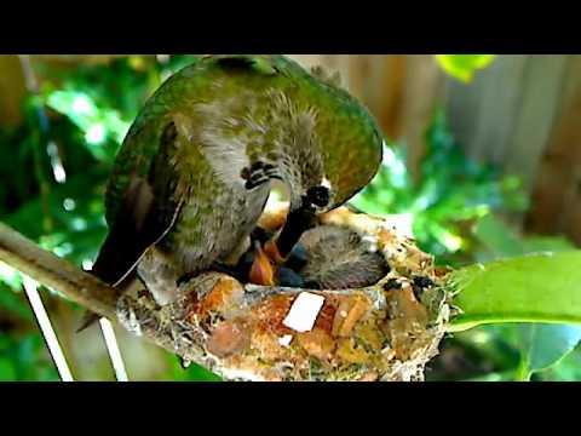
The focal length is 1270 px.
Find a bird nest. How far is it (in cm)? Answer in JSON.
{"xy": [309, 314], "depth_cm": 16.4}
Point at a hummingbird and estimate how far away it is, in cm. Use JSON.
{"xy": [230, 168], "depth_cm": 18.4}
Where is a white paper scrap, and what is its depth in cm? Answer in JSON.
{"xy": [304, 311], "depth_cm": 16.4}
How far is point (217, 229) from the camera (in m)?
0.190
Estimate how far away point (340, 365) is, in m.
0.161
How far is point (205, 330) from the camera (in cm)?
16.3
